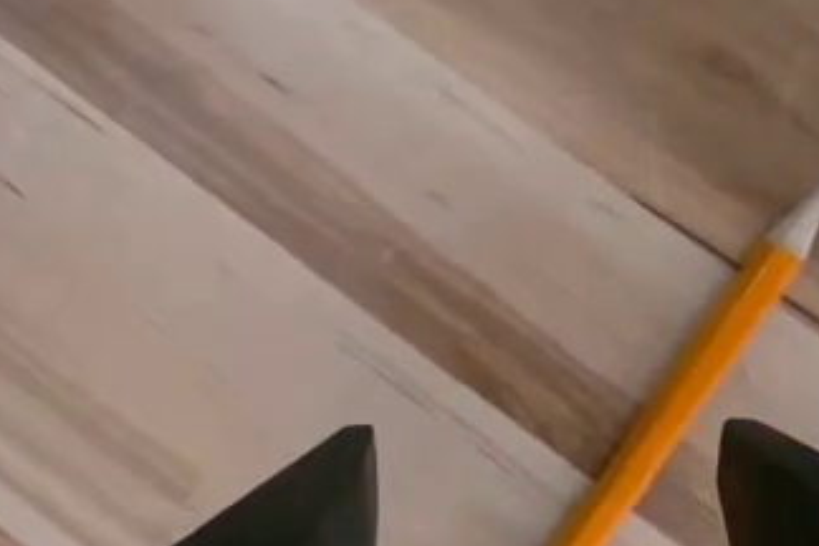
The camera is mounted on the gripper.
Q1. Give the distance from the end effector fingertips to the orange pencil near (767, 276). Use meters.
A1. 0.049 m

